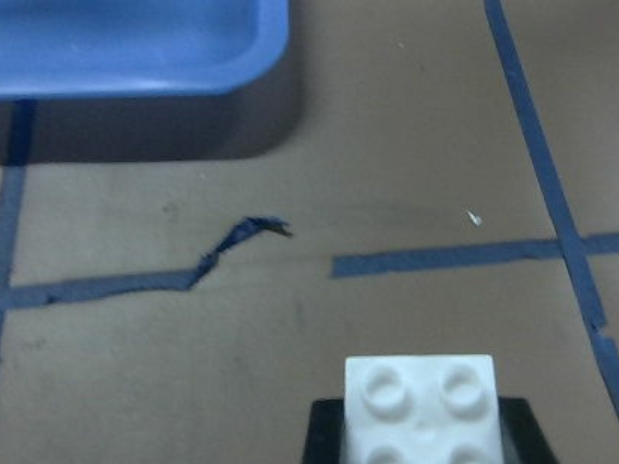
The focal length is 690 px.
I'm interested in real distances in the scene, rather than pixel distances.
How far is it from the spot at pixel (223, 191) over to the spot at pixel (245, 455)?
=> 0.113 metres
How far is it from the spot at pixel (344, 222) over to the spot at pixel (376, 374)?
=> 0.161 metres
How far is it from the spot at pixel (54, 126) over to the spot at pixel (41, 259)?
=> 0.068 metres
